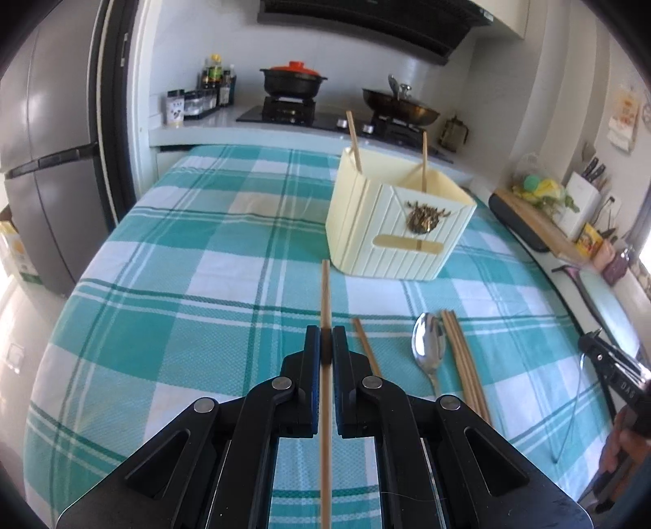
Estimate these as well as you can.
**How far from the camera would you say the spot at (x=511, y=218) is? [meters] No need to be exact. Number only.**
0.54

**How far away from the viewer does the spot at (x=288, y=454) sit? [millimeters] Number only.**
150

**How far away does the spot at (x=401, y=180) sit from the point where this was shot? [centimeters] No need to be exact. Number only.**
34

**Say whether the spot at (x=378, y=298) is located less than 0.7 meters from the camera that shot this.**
Yep

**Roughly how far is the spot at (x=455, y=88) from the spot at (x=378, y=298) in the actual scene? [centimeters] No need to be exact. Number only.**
133

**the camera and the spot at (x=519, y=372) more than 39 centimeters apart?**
Nope

